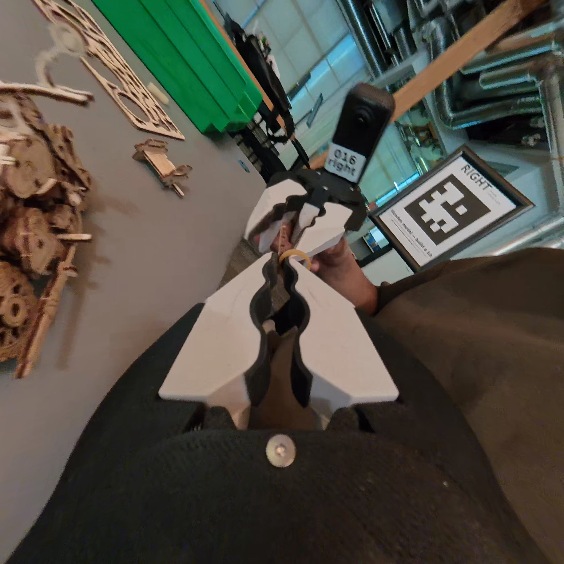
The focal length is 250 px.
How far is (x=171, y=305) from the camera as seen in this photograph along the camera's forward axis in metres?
0.168

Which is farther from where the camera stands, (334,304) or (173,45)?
(173,45)

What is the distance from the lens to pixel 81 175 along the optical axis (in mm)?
132

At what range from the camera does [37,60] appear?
189mm

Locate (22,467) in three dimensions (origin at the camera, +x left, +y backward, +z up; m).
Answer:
(0.085, -0.083, -0.061)

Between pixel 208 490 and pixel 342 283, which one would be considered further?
pixel 342 283

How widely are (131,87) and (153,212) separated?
0.633ft

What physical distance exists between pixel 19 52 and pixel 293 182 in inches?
8.50

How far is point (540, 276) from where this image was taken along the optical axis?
0.796ft

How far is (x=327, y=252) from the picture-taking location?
0.950ft

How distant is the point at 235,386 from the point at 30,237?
0.089 meters

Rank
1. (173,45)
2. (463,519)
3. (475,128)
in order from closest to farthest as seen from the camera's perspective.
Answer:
(463,519) < (173,45) < (475,128)

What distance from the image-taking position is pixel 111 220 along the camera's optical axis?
16.6cm

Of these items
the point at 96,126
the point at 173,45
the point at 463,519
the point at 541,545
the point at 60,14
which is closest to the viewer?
the point at 463,519

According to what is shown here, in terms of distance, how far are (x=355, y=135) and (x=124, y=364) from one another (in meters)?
0.259

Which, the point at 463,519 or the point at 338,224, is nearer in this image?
the point at 463,519

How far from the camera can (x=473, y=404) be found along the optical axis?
17.9cm

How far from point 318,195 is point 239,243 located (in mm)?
114

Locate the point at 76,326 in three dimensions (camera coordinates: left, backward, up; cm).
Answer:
(9.6, -11.7, -2.1)

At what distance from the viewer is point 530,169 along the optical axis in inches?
93.28

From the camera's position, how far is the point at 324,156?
2.604 meters

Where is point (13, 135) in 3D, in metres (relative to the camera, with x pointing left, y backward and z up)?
(0.098, -0.092, 0.053)

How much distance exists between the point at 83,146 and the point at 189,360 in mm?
197
